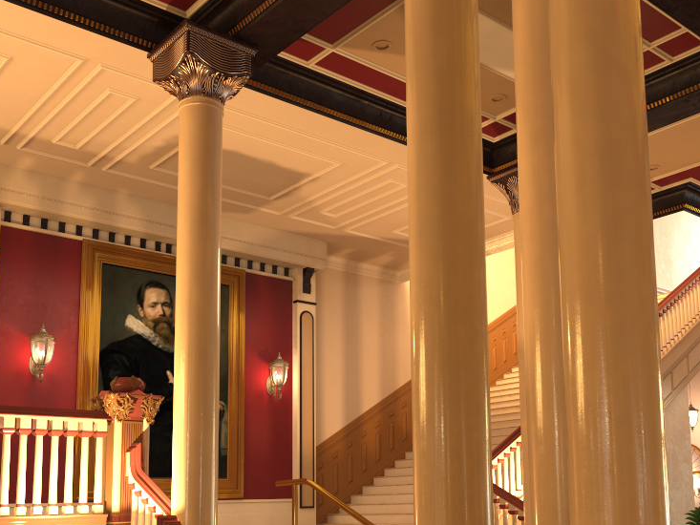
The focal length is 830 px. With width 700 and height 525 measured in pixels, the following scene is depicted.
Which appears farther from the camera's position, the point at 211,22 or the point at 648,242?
the point at 211,22

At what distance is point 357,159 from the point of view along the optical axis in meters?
10.5

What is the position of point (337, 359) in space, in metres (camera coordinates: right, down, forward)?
(-0.18, 1.63, 13.93)

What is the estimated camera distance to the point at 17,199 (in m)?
10.5

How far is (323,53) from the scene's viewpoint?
792 centimetres

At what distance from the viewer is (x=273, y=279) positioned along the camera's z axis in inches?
518

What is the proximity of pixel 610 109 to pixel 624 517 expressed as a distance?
1.49m

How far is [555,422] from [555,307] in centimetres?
58

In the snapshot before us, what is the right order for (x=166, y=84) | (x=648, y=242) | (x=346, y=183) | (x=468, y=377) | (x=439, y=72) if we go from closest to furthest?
(x=648, y=242) → (x=468, y=377) → (x=439, y=72) → (x=166, y=84) → (x=346, y=183)

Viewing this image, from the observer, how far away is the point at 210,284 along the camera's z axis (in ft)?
21.6

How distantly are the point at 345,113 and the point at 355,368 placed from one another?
6469 millimetres

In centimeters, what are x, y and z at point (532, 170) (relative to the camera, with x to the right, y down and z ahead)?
(94, -47, 443)

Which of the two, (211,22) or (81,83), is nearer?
(211,22)

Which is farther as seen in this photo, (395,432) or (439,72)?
(395,432)

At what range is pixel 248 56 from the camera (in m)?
7.18

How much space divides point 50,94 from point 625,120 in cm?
700

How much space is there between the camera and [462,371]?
3539 millimetres

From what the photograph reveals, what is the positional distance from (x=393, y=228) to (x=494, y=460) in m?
4.25

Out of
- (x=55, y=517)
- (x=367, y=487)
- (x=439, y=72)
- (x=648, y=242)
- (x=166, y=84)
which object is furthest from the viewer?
(x=367, y=487)

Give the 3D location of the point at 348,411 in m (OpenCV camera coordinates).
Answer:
(0.01, 2.51, 13.81)

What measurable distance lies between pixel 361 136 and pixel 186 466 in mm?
4949

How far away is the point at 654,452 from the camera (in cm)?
283

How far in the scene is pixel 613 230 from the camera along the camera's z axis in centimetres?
304
